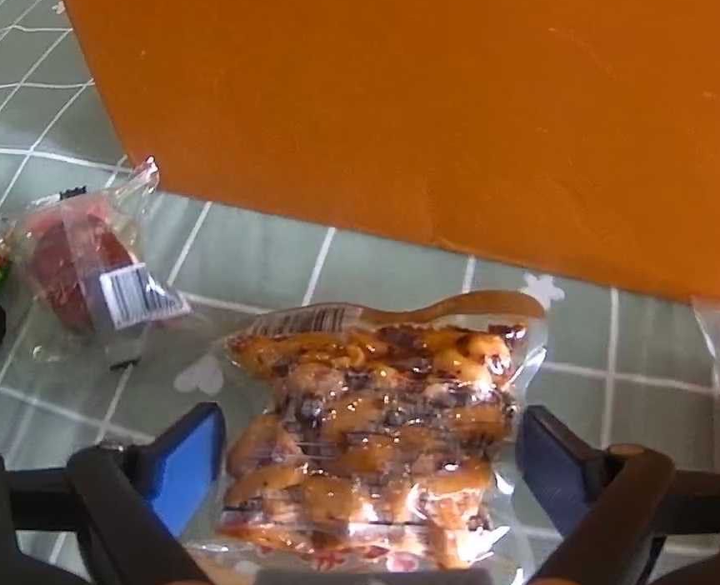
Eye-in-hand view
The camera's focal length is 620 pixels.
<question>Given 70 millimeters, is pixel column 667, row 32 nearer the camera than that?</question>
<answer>no</answer>
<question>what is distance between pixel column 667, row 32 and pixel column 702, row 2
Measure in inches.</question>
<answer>roughly 0.4 inches</answer>
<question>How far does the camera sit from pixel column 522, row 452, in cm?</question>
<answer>roughly 12.0 centimeters</answer>
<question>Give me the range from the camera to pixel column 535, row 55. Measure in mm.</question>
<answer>roughly 125 millimeters</answer>
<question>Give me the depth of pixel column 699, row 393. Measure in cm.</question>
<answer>roughly 16.2 centimeters</answer>
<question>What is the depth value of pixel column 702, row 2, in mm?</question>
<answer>roughly 100 millimeters</answer>
